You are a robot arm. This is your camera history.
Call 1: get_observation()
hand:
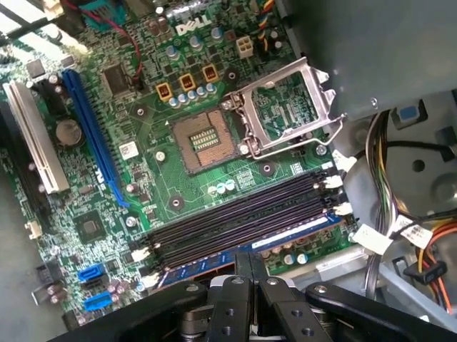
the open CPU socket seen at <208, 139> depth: 216 mm.
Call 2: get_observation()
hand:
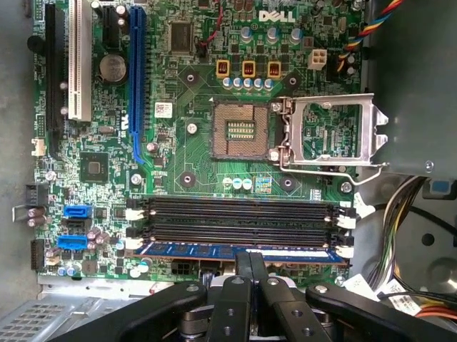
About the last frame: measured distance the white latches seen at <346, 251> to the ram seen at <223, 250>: 85 mm.
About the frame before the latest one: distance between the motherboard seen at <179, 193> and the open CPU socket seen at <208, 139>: 48 mm.
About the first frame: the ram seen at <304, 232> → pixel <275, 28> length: 150 mm.
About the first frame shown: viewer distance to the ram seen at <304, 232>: 185 mm.
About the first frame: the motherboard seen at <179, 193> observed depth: 220 mm.
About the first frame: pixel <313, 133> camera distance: 213 mm.
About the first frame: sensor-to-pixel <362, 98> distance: 157 mm.
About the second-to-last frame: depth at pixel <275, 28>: 210 mm.
